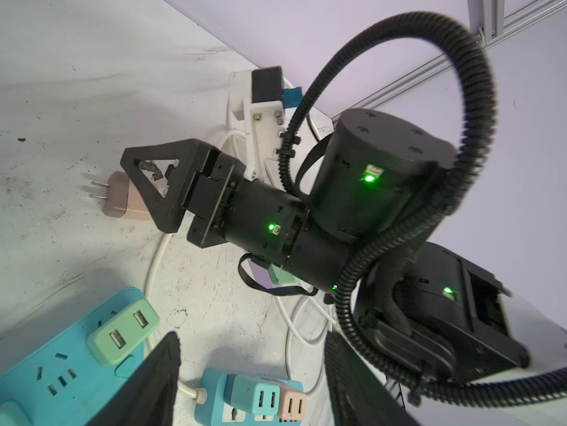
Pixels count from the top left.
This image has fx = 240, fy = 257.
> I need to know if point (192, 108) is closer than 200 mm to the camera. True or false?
False
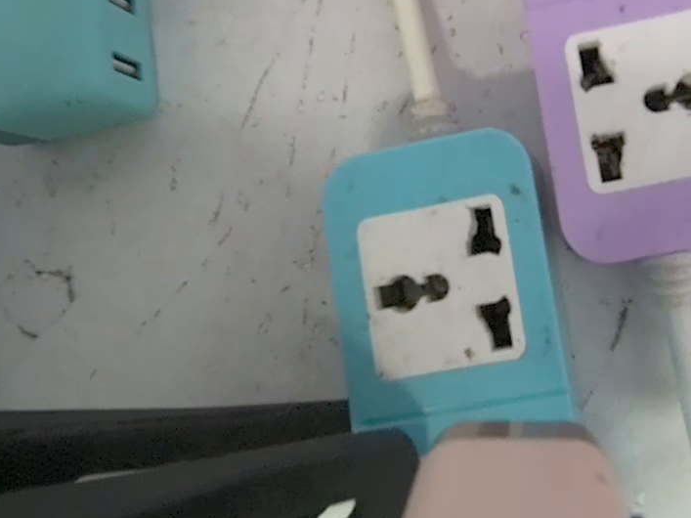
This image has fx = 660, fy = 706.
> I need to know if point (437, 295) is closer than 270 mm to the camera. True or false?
True
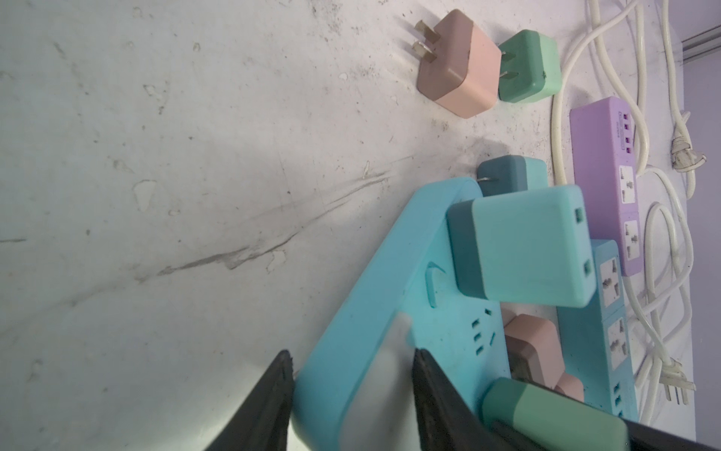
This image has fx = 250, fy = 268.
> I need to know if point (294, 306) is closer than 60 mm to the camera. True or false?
False
